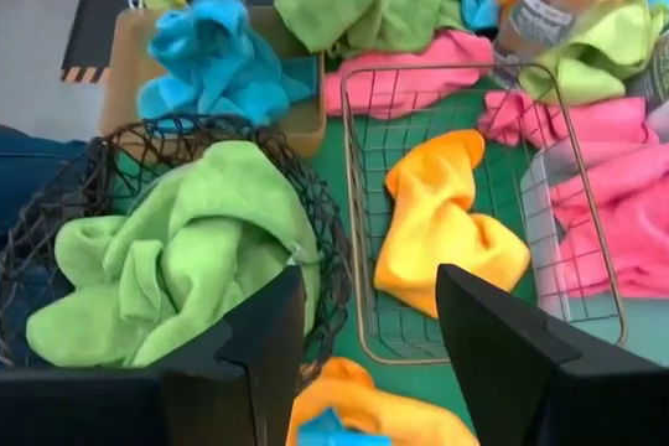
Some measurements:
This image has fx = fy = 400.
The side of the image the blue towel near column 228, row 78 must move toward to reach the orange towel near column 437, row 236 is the right.
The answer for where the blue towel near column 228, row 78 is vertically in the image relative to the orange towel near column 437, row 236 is up.
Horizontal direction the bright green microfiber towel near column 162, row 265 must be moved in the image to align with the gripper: right.
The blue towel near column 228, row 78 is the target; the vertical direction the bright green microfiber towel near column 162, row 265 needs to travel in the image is up.
